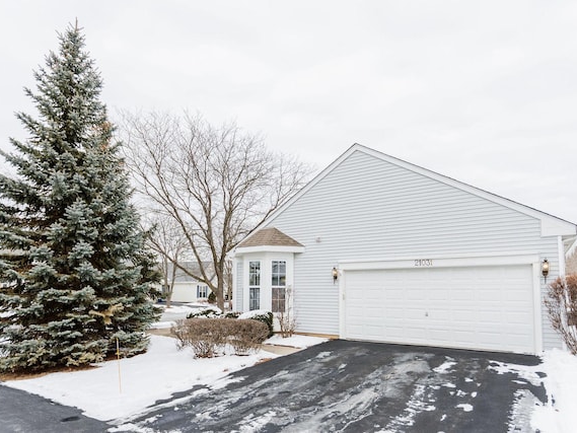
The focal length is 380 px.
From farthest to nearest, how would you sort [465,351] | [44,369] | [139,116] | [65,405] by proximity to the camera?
1. [139,116]
2. [465,351]
3. [44,369]
4. [65,405]

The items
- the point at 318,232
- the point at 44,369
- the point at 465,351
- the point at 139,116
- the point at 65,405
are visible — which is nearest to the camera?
the point at 65,405

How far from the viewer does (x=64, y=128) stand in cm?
936

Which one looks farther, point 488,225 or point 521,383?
point 488,225

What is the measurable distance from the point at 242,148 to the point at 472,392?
14.8m

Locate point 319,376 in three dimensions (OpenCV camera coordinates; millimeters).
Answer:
(610, 3120, 7506)

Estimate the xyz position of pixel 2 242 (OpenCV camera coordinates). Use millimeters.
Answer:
(-6252, 577, 8291)

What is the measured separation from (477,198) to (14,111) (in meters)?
11.9

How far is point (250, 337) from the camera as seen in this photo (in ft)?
30.3

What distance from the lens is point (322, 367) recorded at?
27.1 ft

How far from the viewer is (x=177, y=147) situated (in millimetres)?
17916

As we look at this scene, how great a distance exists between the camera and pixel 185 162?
18.0 m

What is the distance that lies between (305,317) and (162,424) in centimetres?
806

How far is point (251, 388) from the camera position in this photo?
673cm

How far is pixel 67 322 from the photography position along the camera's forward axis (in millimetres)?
8010

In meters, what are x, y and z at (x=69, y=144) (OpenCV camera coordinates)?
(-5.39, -1.77, 9.37)

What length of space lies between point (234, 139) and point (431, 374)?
13.9 meters

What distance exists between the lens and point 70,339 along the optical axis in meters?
8.35

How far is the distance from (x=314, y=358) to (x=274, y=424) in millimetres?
4248

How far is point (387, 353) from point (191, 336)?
4.84m

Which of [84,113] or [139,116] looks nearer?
[84,113]

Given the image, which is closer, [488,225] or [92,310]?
[92,310]

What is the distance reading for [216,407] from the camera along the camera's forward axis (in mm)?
5796
